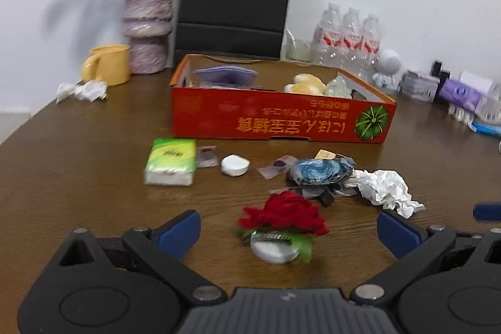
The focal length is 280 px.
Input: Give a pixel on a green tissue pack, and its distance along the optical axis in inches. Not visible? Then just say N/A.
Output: 171,161, 10 inches
